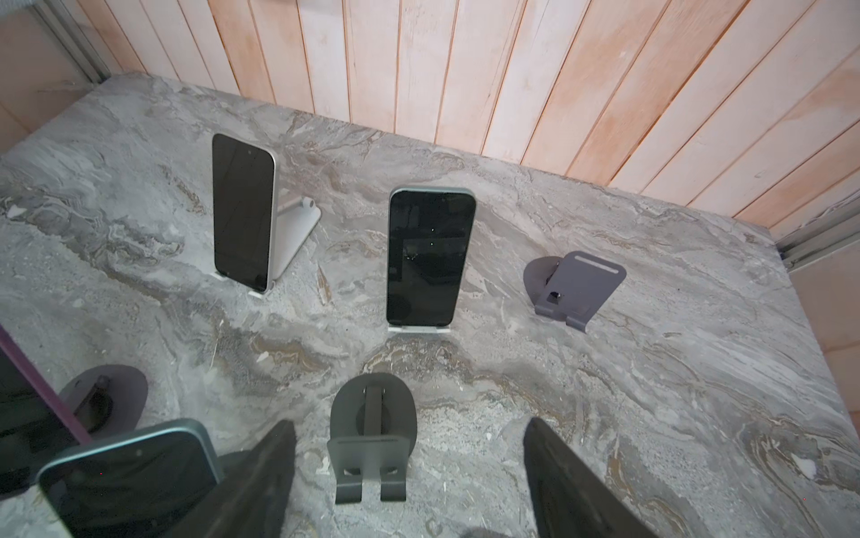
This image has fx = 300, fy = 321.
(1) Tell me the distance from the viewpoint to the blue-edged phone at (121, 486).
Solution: Approximately 156 mm.
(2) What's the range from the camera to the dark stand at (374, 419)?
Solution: Approximately 272 mm.
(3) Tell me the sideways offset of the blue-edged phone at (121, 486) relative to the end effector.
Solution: Left 148 mm.
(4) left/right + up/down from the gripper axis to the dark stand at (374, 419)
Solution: Left 28 mm / down 153 mm.
